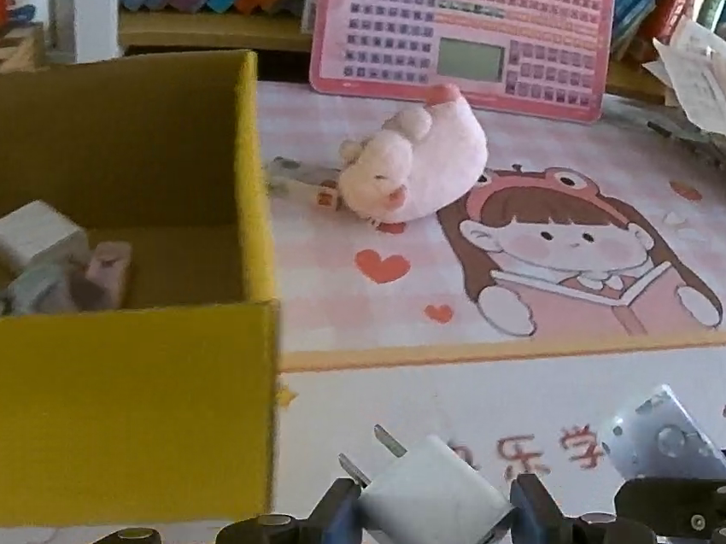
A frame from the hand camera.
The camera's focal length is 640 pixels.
**Question:** If you rotated the image a half turn, which side of the pink keyboard toy at (465,5) would the white cube charger at (34,240) be on, right or left?
**Answer:** Right.

**Question:** Does nudging the white cube charger at (34,240) toward the left edge of the picture mean closing in on the pink keyboard toy at (465,5) sideways?
**Answer:** No.

**Question:** If the items were numbered upward starting from the bottom of the picture, which of the pink plush pig at (414,163) or the pink keyboard toy at (465,5) gets the larger number?
**Answer:** The pink keyboard toy.

